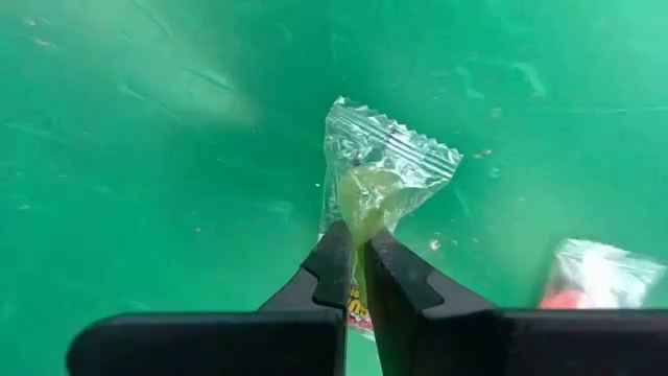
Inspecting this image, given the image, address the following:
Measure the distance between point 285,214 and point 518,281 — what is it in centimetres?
10.0

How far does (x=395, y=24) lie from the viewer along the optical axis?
0.116 metres

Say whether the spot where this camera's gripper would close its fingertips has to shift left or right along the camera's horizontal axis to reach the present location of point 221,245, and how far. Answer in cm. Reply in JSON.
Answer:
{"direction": "left", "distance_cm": 5.5}

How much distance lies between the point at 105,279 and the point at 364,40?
14.2 centimetres

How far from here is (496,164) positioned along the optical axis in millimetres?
128

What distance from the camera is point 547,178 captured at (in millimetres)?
129

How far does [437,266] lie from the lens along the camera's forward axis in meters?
0.139

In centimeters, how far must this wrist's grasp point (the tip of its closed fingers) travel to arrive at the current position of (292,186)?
3.8

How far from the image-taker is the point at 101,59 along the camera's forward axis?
0.392ft

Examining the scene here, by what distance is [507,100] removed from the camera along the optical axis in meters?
0.122

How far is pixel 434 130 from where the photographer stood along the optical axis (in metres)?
0.125

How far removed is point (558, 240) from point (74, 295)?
204 millimetres

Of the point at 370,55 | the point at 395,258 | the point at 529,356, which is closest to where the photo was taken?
the point at 529,356

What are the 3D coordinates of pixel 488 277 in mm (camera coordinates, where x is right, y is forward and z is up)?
(65, 139, -38)

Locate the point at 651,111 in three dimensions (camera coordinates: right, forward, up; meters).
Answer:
(0.116, 0.122, 0.027)

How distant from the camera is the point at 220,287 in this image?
143 millimetres

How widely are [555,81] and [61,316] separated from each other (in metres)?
0.222

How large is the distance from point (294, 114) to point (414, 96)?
0.144ft

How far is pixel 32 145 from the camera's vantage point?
12.8 centimetres

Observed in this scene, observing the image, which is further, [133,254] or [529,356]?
[133,254]

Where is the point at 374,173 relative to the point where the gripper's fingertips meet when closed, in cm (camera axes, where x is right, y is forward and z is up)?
(0.4, 1.0, 2.3)

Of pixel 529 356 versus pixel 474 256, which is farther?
pixel 474 256

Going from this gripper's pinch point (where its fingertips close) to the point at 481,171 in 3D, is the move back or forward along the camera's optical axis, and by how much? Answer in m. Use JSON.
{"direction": "forward", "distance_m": 0.019}

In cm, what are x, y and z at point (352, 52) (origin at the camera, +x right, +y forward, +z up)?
(0.7, 11.8, 4.7)

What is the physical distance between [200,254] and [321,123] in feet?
0.238

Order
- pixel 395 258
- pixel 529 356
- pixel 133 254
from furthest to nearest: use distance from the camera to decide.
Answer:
pixel 133 254, pixel 395 258, pixel 529 356
